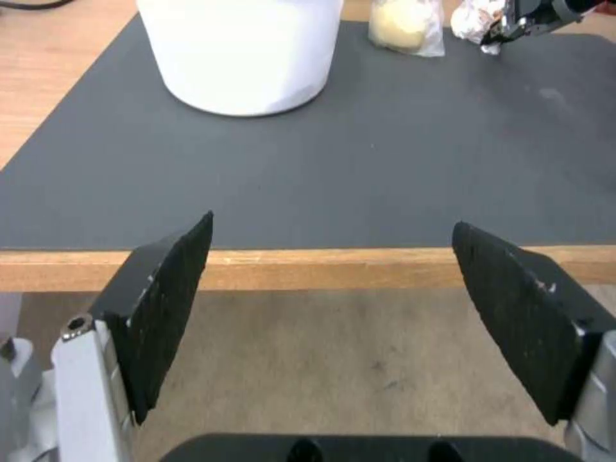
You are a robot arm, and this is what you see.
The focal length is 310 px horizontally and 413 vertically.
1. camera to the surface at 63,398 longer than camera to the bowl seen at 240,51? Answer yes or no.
no
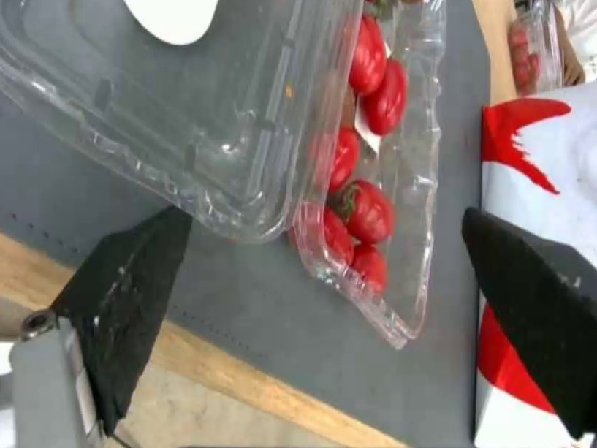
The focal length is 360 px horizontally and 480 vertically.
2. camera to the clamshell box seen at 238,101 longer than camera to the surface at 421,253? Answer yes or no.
no
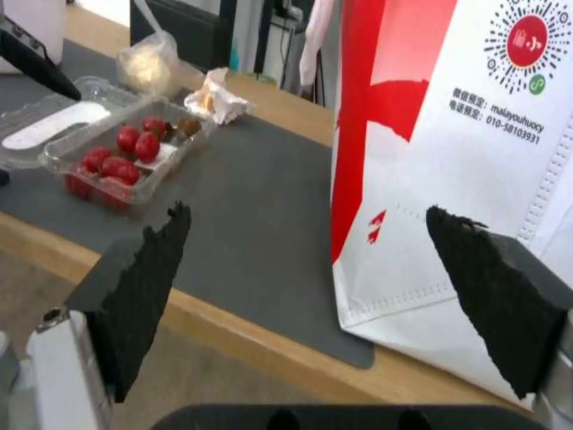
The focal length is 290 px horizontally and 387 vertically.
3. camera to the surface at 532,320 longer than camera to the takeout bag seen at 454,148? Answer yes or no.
no
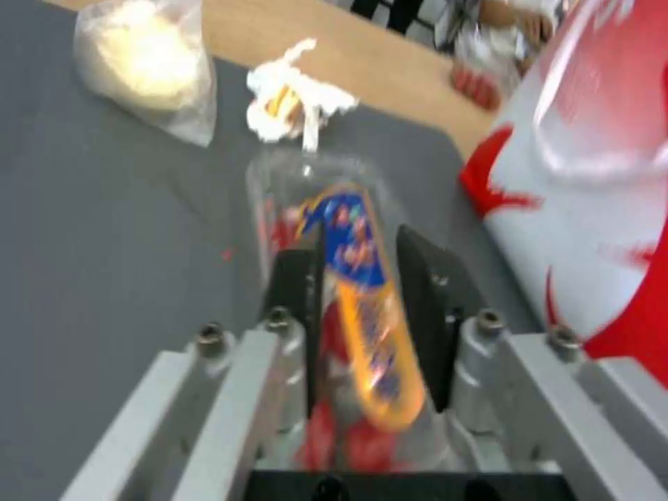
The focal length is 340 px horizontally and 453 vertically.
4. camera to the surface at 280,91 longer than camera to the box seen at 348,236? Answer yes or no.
yes
